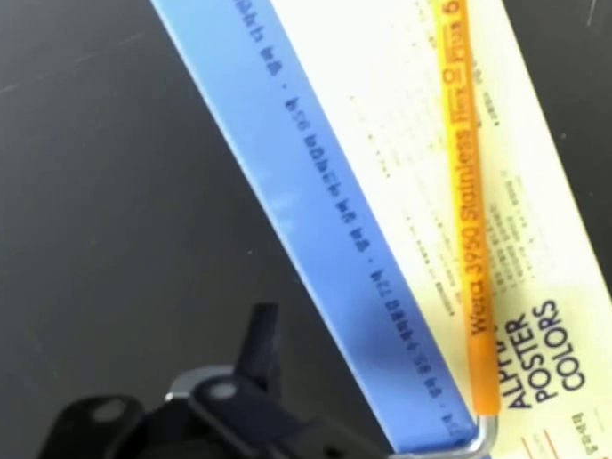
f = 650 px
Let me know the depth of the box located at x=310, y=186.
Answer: The depth is 16.9cm.
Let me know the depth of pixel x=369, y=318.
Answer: The depth is 18.2cm.
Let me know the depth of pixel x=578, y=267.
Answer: The depth is 17.1cm.
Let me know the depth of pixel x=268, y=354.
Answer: The depth is 13.0cm.
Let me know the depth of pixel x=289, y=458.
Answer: The depth is 8.9cm.
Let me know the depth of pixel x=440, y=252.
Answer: The depth is 17.2cm.
